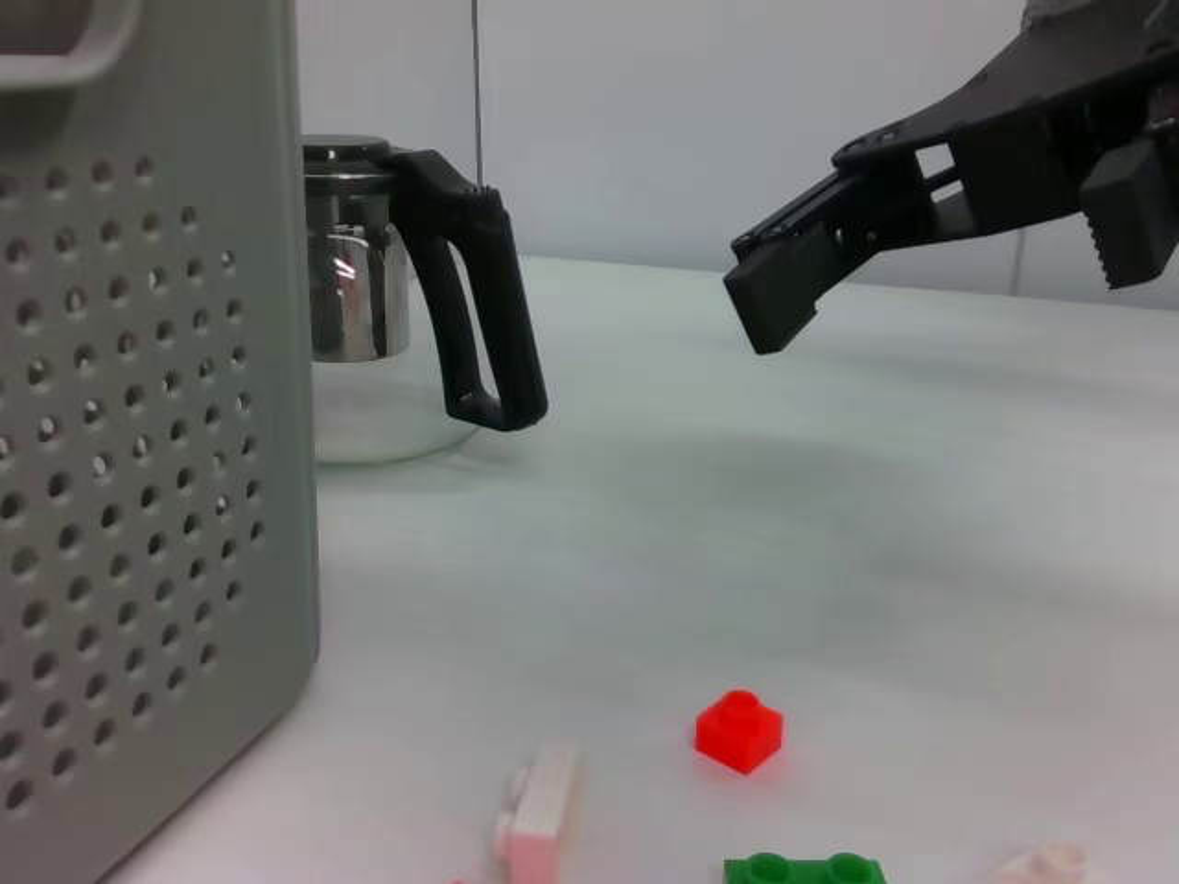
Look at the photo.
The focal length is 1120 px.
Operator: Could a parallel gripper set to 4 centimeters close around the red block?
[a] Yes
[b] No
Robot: a
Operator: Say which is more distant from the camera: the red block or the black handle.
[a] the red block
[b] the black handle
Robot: b
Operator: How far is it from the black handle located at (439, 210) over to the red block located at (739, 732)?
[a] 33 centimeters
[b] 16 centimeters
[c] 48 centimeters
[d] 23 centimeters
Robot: d
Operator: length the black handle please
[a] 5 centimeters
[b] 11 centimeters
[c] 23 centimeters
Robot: b
